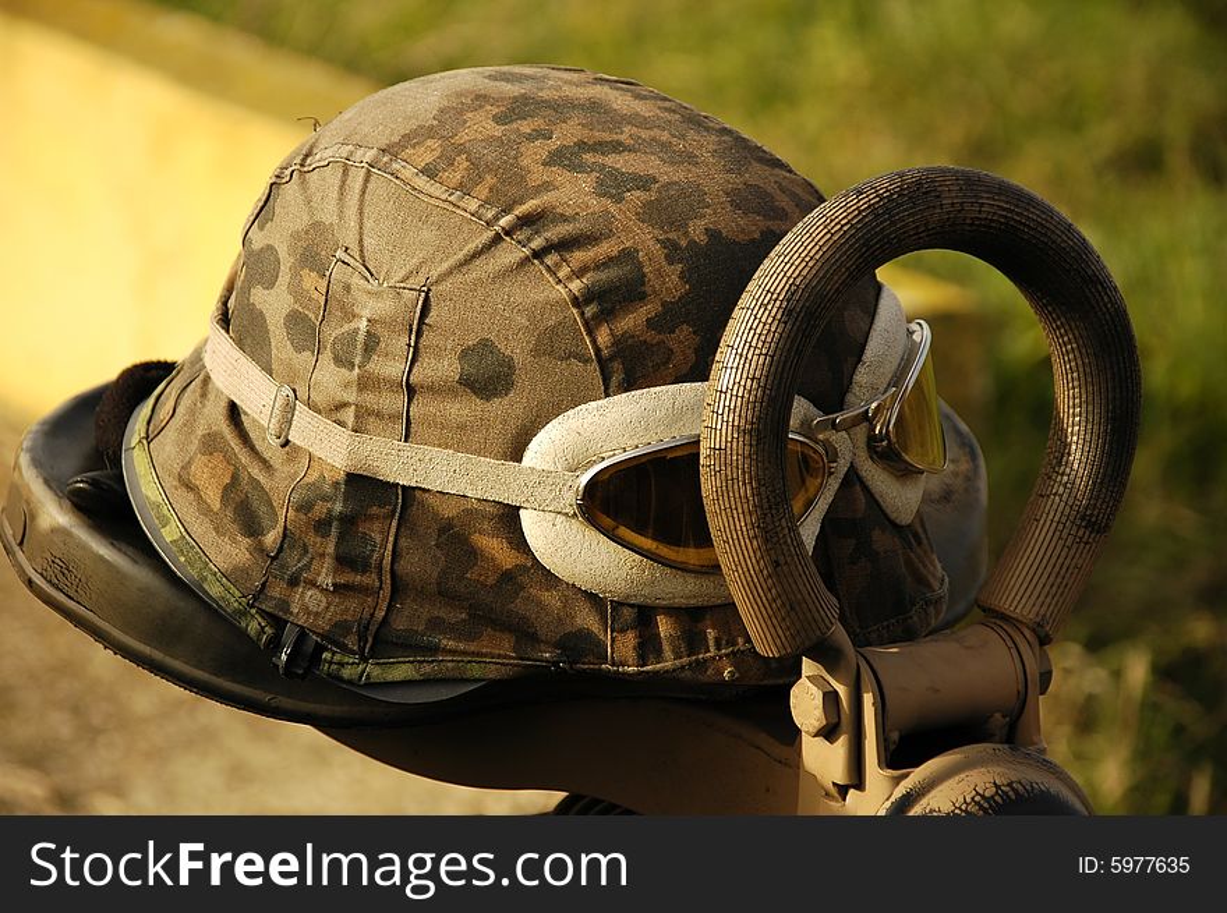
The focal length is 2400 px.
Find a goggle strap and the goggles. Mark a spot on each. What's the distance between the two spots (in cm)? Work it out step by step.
Goggle strap: pixel (375, 448), depth ≈ 77.7 cm
Goggles: pixel (639, 466), depth ≈ 76.6 cm
Gap in the image plane ≈ 8.5 cm
Depth gap = 77.7 - 76.6 = 1.1 cm
Straight-line distance = sqrt(gap in the image plane^2 + depth gap^2) = sqrt(8.5^2 + 1.1^2) = 8.6 cm
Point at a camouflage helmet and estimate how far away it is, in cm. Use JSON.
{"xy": [481, 357], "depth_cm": 76.6}
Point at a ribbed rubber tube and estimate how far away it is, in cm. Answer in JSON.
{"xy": [805, 314], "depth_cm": 71.7}
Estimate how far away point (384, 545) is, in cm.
78.4
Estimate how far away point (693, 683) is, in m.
0.793
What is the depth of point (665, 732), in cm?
81.3
